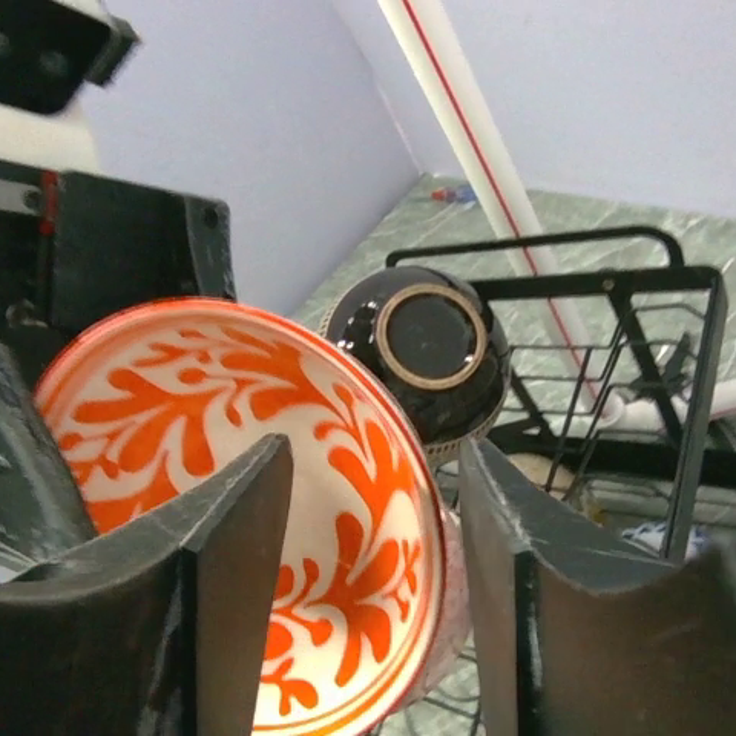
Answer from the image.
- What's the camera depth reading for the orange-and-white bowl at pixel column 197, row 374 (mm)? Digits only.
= 180
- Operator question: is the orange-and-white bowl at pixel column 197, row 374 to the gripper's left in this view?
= Yep.
